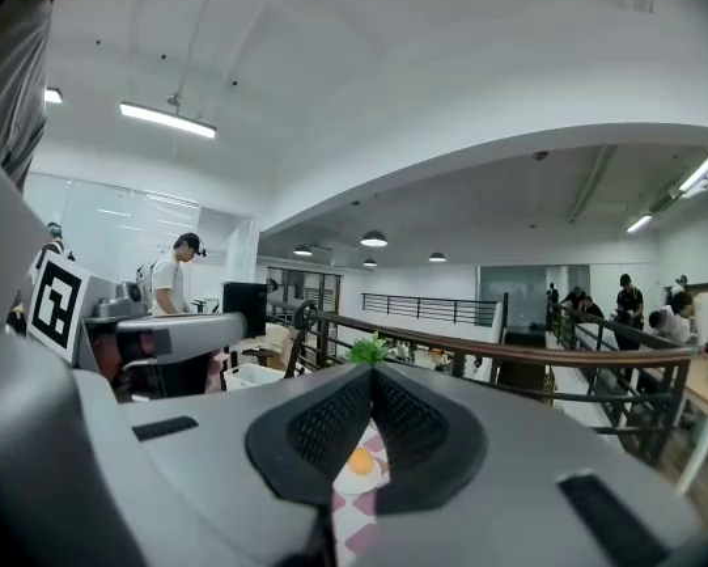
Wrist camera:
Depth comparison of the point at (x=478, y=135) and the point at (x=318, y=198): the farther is the point at (x=318, y=198).
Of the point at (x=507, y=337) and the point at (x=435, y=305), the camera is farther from the point at (x=435, y=305).
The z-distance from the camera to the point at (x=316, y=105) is 2.17 metres.
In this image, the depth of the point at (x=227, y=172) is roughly 2.77 metres.
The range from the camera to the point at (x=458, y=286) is 6.33 metres.
